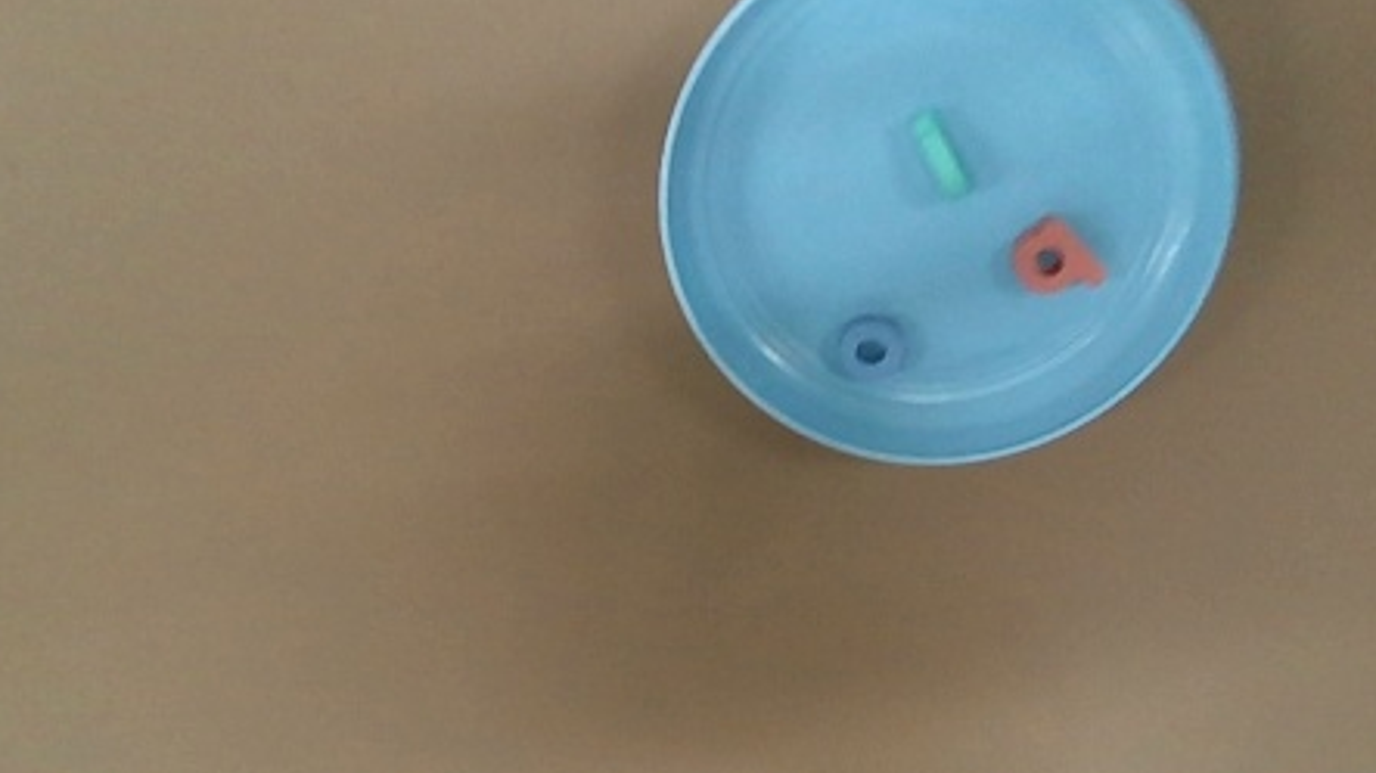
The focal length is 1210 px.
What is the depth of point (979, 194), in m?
0.436
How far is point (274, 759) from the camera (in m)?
0.588
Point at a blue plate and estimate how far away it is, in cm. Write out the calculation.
Pixel: (955, 79)
Opposite edges: (663, 183), (1234, 183)
Size in pixels = 1234 - 663 = 571 px
Actual size ≈ 19.5 cm
Depth = focal length × actual size / size in pixels = 1210 × 19.5 / 571 = 41.3 cm
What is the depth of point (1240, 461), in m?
0.481
